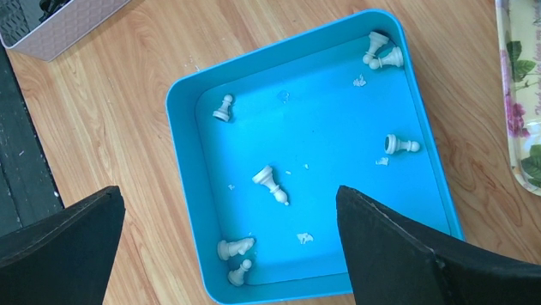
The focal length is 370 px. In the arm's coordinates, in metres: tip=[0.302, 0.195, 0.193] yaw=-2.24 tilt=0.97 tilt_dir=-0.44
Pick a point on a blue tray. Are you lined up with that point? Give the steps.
Blue tray: at (309, 120)
Going straight down, the gripper lands at: (291, 183)
Offset right in the image ≈ 0.017 m
Offset up in the image ≈ 0.053 m
Image right, in the arm's axes = (cos(yaw), sin(yaw)) = (cos(-2.24), sin(-2.24)) = (-0.620, -0.784)
Image up, in the arm's axes = (-sin(yaw), cos(yaw)) = (0.784, -0.620)
Move = offset right × image right + offset up × image up = 0.017 × (-0.620, -0.784) + 0.053 × (0.784, -0.620) = (0.031, -0.046) m
New position = tip + move = (0.302, 0.195) + (0.031, -0.046) = (0.333, 0.149) m
Length of the move = √(0.031² + (-0.046)²) = 0.055 m
Lined up (within 0.02 m)? 0.055 ≥ 0.02, so no
